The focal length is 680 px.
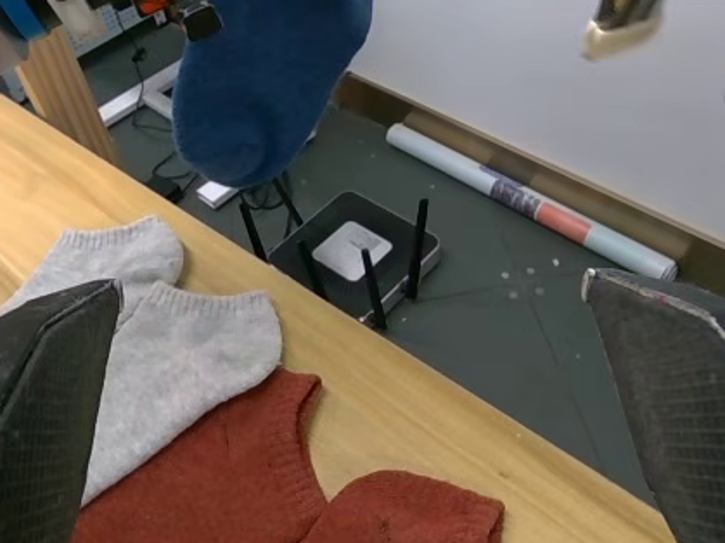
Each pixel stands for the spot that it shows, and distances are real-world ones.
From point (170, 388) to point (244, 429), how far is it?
46mm

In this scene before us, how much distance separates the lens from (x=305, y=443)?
33.0 cm

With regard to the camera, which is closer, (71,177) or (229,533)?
(229,533)

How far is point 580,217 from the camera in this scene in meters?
1.169

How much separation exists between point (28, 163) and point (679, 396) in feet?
1.688

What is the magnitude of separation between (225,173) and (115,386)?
4.97 inches

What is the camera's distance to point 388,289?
1.119 metres

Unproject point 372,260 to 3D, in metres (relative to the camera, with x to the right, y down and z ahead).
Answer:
(0.015, -0.020, 1.152)

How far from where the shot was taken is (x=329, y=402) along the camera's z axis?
13.59 inches

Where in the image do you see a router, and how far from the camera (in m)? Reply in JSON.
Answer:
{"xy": [357, 253], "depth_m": 1.167}

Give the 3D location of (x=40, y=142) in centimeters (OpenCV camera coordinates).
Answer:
(-25.8, -10.3, 51.3)

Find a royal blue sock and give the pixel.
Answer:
[263, 54]

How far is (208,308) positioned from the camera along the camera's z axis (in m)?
0.378

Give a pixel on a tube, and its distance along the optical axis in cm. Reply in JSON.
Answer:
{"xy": [504, 194], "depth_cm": 125.4}

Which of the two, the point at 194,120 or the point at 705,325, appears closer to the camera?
the point at 705,325

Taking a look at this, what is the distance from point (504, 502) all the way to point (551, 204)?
37.75 inches

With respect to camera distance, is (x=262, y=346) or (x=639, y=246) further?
(x=639, y=246)

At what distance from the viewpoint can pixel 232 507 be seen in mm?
311

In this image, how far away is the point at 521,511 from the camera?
0.987 feet

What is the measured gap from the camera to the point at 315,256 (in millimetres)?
1167
